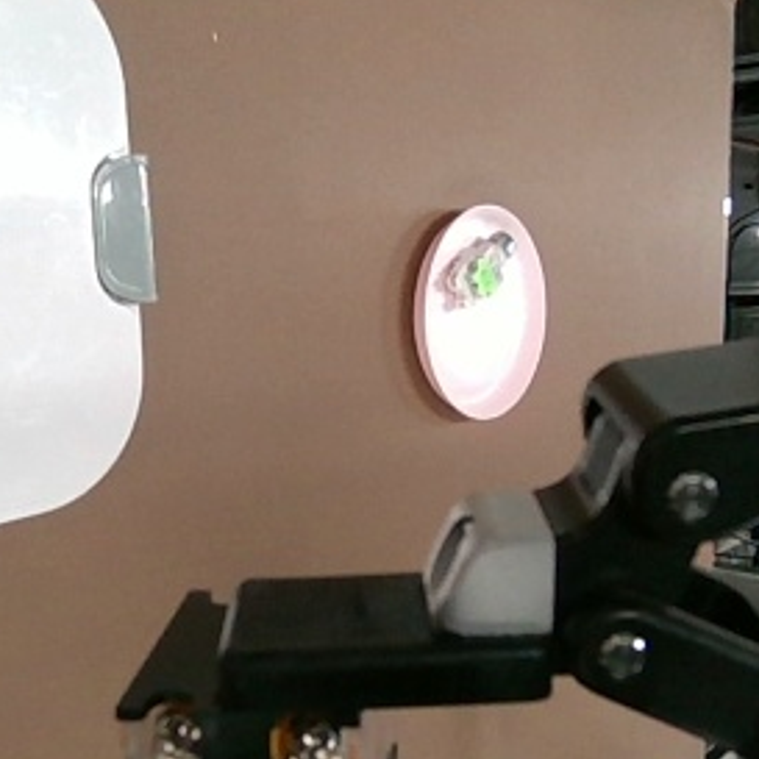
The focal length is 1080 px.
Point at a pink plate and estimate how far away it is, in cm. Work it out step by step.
Location: (482, 284)
Edges: (479, 207), (479, 418)
Size in the image = 418 − 207 = 211 px
Real size ≈ 18.1 cm
Depth = focal length × real size / size in the image = 1080 × 18.1 / 211 = 92.6 cm
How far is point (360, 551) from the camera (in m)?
0.859
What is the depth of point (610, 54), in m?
1.085
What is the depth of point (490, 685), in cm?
12.4
